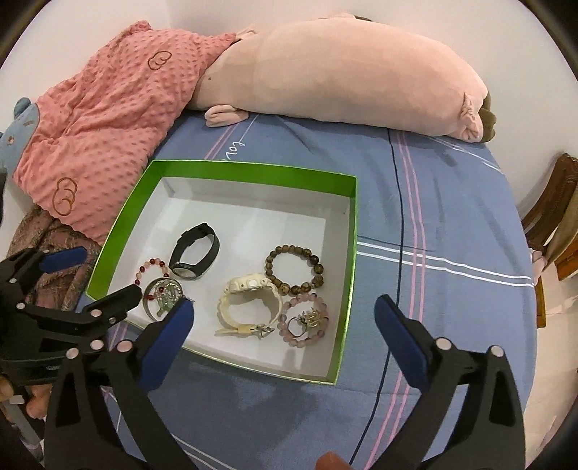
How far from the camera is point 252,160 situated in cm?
35.4

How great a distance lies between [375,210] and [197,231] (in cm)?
24.3

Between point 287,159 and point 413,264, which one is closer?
point 413,264

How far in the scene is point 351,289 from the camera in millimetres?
171

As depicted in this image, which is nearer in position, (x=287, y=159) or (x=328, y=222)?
(x=328, y=222)

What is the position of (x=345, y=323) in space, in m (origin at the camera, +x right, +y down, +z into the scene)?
(0.046, 0.068, 0.159)

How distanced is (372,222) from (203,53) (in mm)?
480

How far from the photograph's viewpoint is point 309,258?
26.0cm

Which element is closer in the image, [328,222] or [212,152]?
[328,222]

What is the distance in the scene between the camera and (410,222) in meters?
0.28

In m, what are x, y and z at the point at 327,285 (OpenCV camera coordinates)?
(0.048, 0.055, 0.245)

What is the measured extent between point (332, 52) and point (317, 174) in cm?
25.7

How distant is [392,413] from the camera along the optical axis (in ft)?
0.55

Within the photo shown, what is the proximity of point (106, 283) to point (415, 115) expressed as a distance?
21.53 inches

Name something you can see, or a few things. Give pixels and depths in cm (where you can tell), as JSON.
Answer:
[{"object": "green box", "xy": [253, 168], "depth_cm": 25.1}, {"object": "cream watch", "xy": [249, 300], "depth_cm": 24.3}, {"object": "red-and-peach bead bracelet", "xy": [155, 261]}, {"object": "brown bead bracelet", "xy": [294, 250]}, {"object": "blue striped sheet", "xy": [452, 217], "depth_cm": 28.3}, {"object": "silver bangle", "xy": [150, 307]}]

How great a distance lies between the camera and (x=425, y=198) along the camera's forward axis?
30.2 cm

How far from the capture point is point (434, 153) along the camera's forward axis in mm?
356

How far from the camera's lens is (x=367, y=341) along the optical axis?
0.21 m
